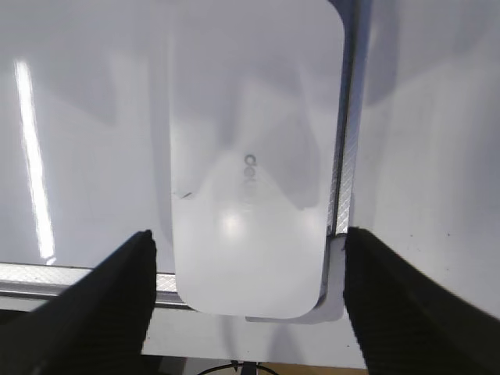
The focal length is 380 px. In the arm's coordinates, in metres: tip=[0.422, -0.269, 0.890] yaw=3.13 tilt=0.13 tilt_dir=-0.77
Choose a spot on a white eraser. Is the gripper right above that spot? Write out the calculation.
White eraser: pixel (251, 152)
Spot straight below the gripper: (253, 213)
Error right in the picture ≈ 0.000 m
Error up in the picture ≈ 0.025 m
Picture right, in the arm's axes = (cos(yaw), sin(yaw)) = (cos(3.13), sin(3.13)) = (-1.000, 0.012)
Picture up, in the arm's axes = (-sin(yaw), cos(yaw)) = (-0.012, -1.000)
Move = error right × picture right + error up × picture up = 0.000 × (-1.000, 0.012) + 0.025 × (-0.012, -1.000) = (0.000, -0.025) m
Goal = tip + move = (0.422, -0.269) + (0.000, -0.025) = (0.422, -0.294) m
Length of the move = √(0.000² + (-0.025)²) = 0.025 m
Lined up (within 0.02 m)? 0.025 ≥ 0.02, so no
